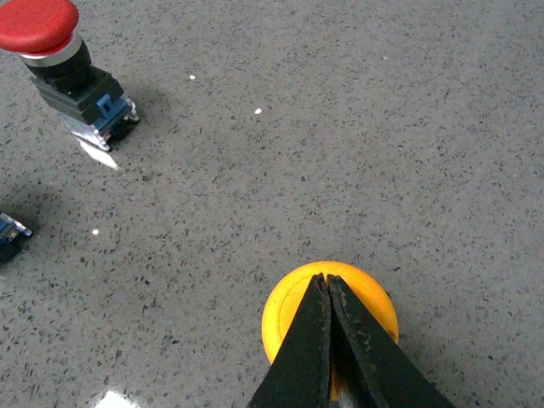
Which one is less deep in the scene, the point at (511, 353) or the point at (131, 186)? point at (511, 353)
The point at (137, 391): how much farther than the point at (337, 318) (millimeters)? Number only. 83
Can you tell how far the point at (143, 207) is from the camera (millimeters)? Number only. 205
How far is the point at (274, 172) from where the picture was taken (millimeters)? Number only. 212
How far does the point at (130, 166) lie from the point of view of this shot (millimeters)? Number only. 218
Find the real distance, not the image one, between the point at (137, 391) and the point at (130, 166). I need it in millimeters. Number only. 120
